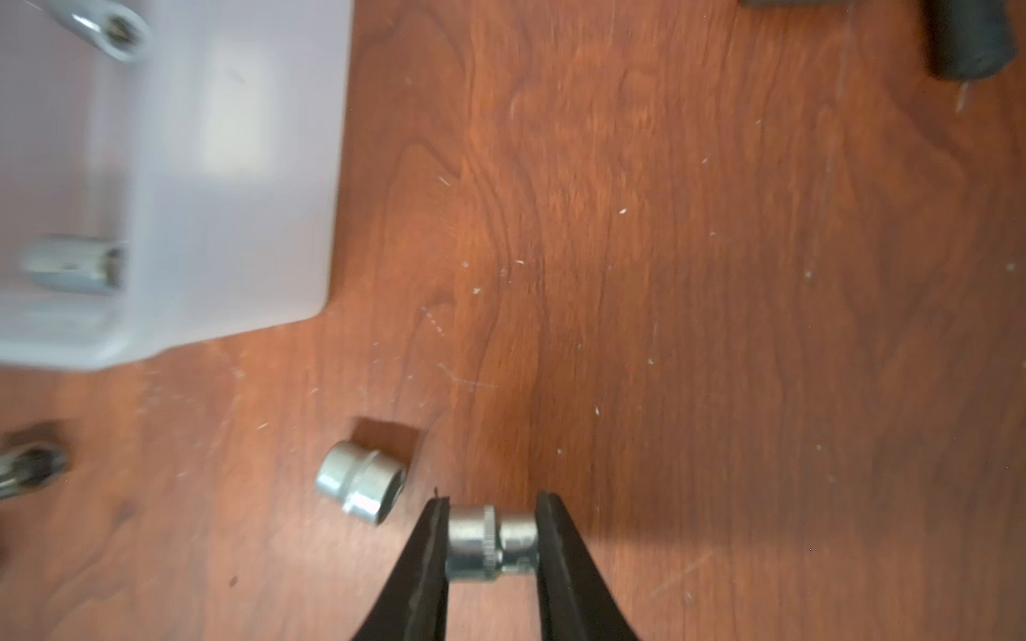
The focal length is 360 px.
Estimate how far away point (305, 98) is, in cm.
9.8
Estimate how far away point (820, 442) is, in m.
0.12
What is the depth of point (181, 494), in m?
0.13
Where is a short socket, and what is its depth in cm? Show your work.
Position in the image: (361, 477)
Opposite edges: (324, 460), (395, 500)
Span in pixels = √((395 − 324)² + (500 − 460)²) = 81 px
Real span ≈ 2.5 cm
Depth = focal length × real span ÷ span in pixels = 360 × 2.5 ÷ 81 = 11.1 cm
